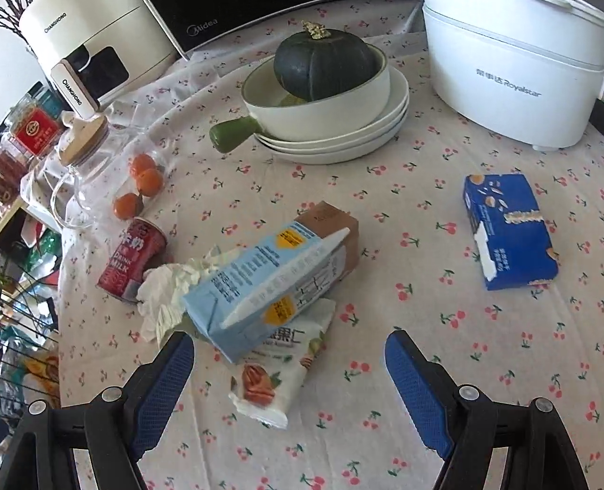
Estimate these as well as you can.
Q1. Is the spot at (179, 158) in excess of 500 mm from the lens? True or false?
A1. False

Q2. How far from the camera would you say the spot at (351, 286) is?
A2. 215 mm

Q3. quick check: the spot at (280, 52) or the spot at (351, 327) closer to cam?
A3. The spot at (351, 327)

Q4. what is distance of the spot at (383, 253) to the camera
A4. 216 mm

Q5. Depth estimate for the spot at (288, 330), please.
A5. 201 mm

